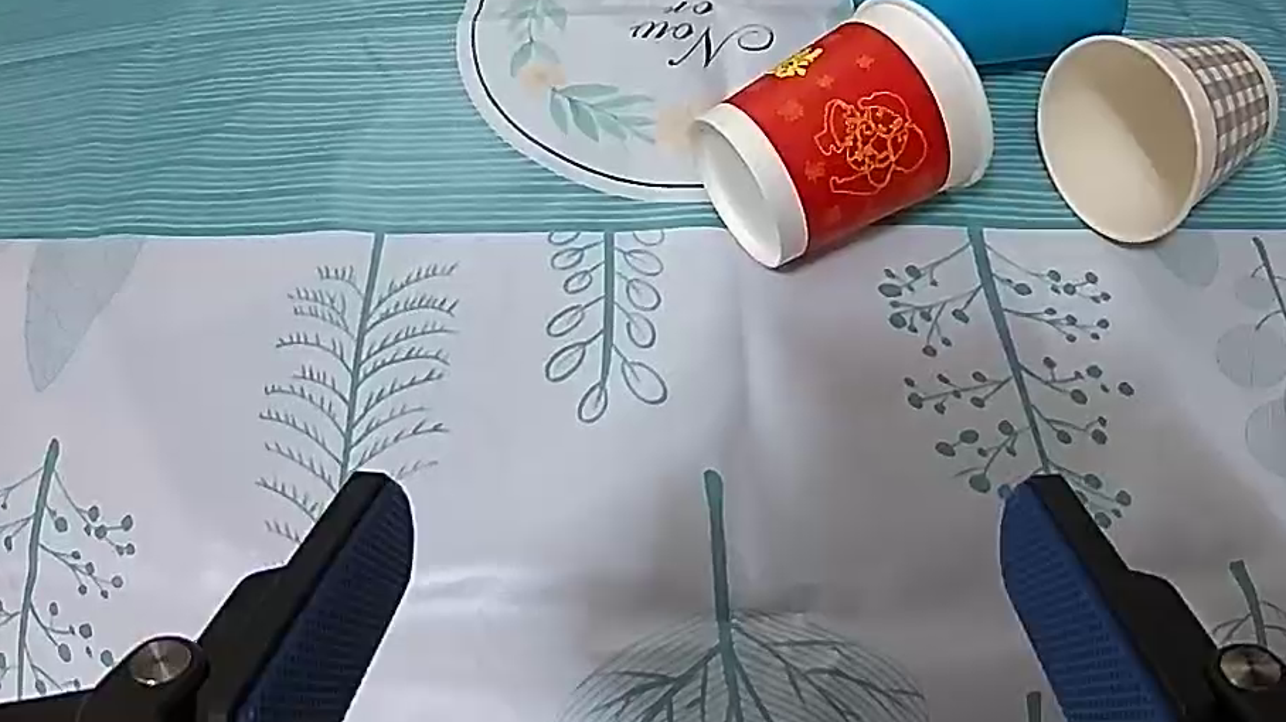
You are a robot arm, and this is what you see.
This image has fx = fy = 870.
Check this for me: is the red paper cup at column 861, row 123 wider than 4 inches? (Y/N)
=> N
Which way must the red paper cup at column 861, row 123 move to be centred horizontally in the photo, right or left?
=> left
